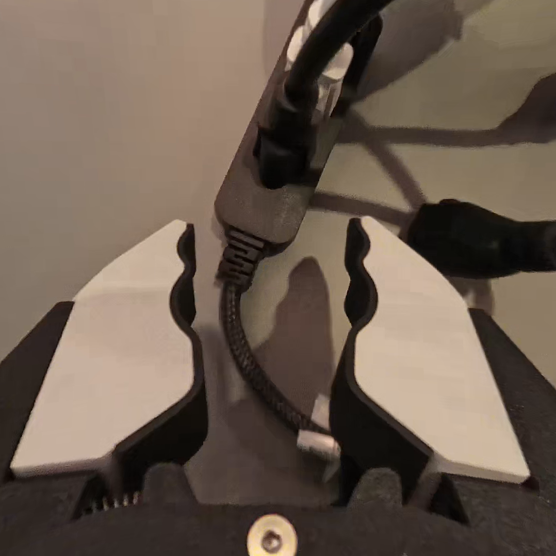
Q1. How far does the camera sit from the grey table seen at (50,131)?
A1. 20.8 cm

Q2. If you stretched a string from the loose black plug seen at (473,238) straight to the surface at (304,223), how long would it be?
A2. 7.6 cm

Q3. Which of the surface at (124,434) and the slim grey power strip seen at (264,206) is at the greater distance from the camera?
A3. the slim grey power strip seen at (264,206)

